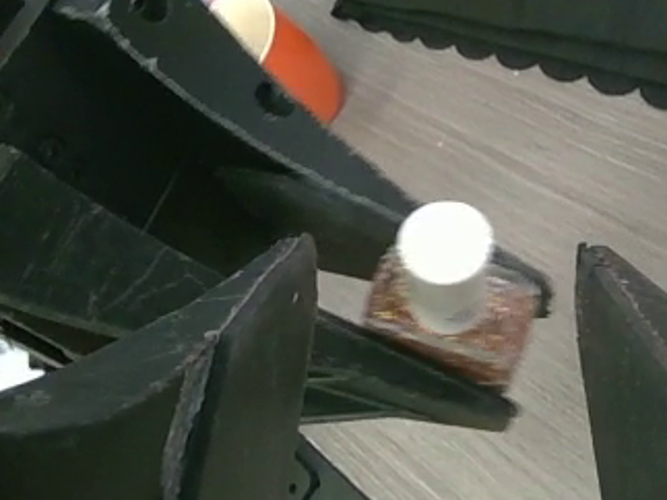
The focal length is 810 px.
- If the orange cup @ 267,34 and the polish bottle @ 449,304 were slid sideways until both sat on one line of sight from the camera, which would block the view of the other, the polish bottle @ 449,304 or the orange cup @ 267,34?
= the polish bottle
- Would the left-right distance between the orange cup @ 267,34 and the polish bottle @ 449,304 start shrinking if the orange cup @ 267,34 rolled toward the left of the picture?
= no
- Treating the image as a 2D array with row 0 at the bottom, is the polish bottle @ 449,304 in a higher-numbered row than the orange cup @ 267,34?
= no
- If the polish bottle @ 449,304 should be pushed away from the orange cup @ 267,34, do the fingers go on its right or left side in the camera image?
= left
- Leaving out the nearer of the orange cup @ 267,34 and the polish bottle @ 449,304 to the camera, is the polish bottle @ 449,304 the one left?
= no
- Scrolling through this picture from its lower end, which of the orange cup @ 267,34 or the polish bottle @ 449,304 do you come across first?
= the polish bottle
